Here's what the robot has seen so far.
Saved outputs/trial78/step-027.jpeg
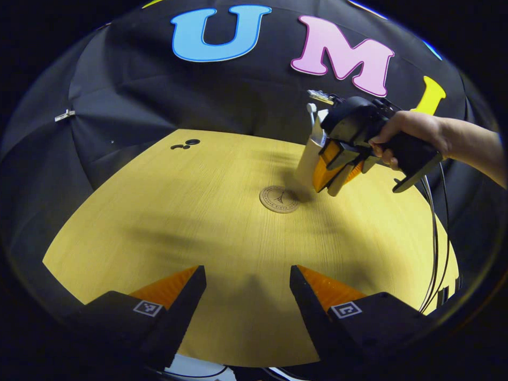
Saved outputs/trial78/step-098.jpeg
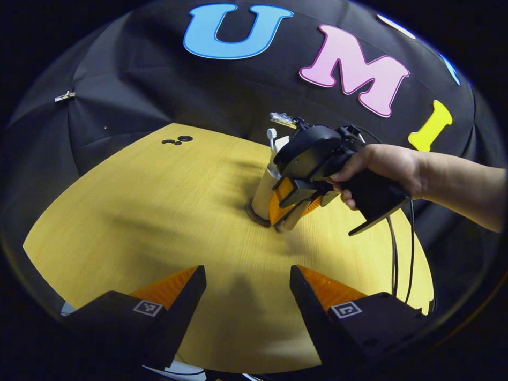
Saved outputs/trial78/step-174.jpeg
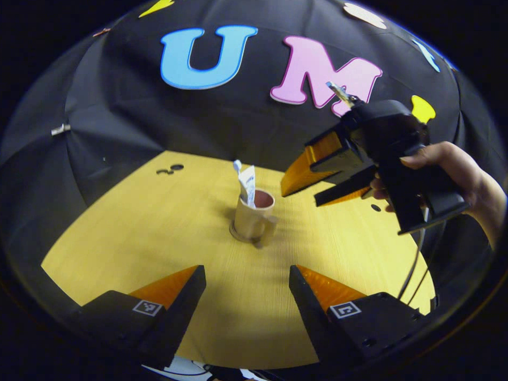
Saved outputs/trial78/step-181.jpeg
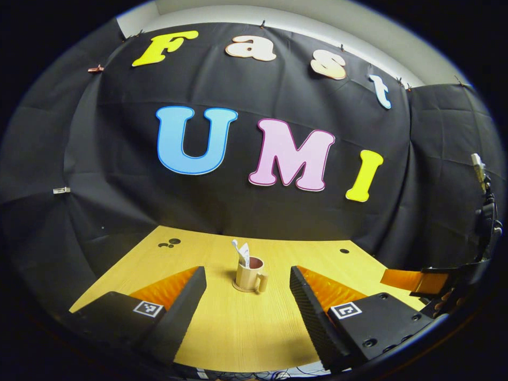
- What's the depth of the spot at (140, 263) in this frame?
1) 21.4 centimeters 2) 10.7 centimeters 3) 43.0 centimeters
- 3
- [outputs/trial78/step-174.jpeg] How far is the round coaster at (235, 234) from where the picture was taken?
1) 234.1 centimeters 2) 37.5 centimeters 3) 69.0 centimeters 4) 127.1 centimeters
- 2
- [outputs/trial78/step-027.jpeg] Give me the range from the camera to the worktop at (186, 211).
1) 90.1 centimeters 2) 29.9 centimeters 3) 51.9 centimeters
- 2
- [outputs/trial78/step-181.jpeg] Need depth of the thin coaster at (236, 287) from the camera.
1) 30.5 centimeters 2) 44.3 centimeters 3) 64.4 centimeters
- 2
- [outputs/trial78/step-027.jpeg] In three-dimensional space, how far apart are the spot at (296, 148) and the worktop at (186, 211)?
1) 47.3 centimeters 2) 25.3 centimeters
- 1
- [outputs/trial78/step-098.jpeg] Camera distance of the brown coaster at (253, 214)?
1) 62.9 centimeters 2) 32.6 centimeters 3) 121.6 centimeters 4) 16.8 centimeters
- 2
